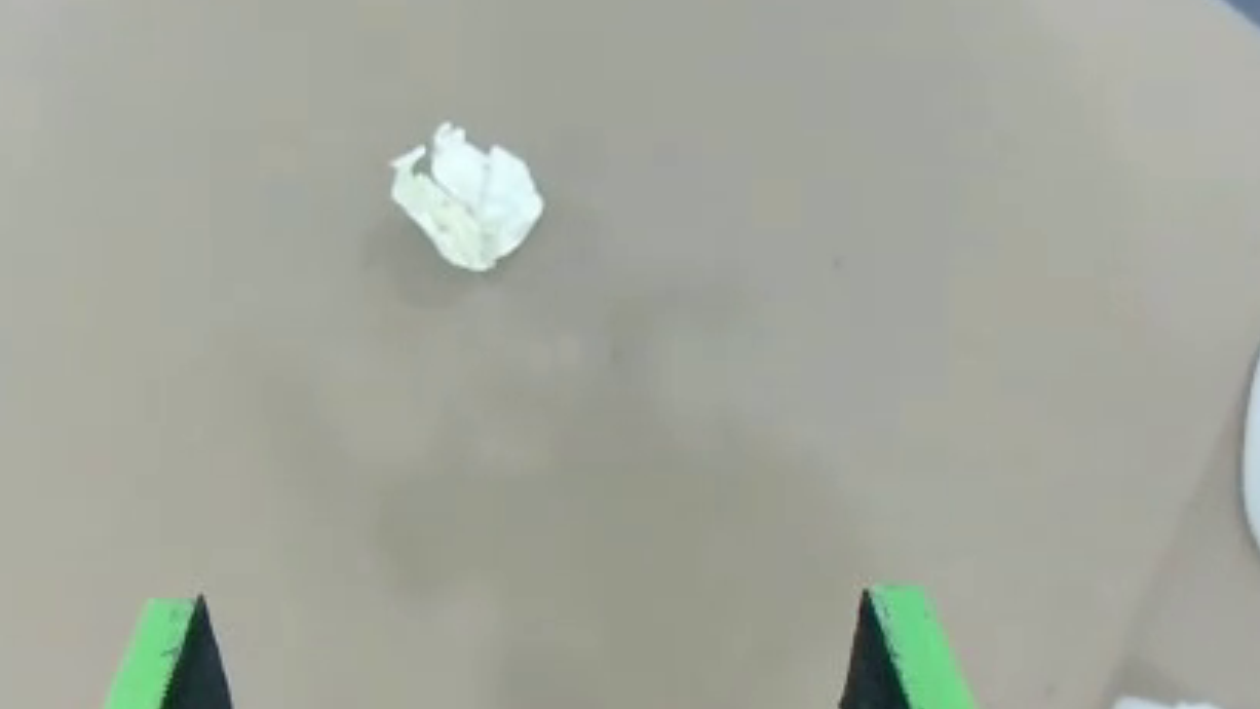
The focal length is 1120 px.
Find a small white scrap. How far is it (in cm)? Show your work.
Pixel: (469, 198)
Edges: (428, 146), (515, 246)
Size in pixels = √((515 - 428)² + (246 - 146)²) = 133 px
Real size ≈ 5.2 cm
Depth = focal length × real size / size in pixels = 1120 × 5.2 / 133 = 43.8 cm
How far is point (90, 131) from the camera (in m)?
0.460
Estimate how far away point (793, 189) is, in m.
0.438
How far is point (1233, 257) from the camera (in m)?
0.423
